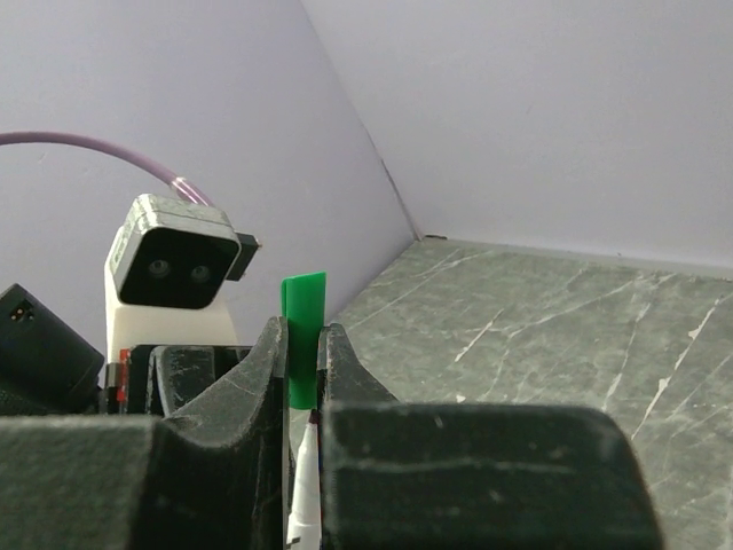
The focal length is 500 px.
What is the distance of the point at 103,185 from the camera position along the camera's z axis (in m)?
0.64

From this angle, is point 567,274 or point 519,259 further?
point 519,259

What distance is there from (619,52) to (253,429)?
586mm

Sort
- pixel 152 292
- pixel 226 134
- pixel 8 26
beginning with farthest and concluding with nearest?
pixel 226 134 > pixel 8 26 > pixel 152 292

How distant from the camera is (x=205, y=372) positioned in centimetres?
18.5

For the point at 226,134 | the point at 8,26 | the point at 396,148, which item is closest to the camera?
the point at 8,26

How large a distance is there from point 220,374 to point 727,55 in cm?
52.2

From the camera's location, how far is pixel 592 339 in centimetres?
58.8

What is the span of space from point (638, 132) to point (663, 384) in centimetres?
27.2

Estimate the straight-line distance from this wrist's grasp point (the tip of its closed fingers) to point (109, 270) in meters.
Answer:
0.11

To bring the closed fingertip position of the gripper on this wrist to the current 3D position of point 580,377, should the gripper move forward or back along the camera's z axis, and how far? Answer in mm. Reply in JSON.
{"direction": "forward", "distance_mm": 404}

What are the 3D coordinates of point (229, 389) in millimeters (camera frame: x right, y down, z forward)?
(-26, 21, 91)

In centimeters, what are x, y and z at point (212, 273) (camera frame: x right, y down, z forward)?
(-6.6, -0.1, 20.7)

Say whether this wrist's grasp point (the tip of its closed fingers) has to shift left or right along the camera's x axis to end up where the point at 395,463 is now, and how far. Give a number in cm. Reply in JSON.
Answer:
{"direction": "right", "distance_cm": 1.8}

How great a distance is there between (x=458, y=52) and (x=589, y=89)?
0.569ft

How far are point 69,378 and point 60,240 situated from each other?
47.0cm

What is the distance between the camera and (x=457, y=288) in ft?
2.57

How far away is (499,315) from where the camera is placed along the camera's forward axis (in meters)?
0.69

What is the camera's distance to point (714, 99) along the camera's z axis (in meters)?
0.49

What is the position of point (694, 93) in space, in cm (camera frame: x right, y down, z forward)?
(31.9, -17.7, 50.3)

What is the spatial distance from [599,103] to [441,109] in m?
0.23

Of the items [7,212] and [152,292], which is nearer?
[152,292]

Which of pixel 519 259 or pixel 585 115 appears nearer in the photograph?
pixel 585 115

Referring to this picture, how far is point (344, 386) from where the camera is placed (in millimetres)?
93

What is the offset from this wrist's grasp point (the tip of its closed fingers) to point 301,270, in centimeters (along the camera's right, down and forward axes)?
(-9.6, -2.5, 69.7)

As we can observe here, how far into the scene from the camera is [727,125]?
1.649 feet

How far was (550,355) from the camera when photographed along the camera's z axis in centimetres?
59.6
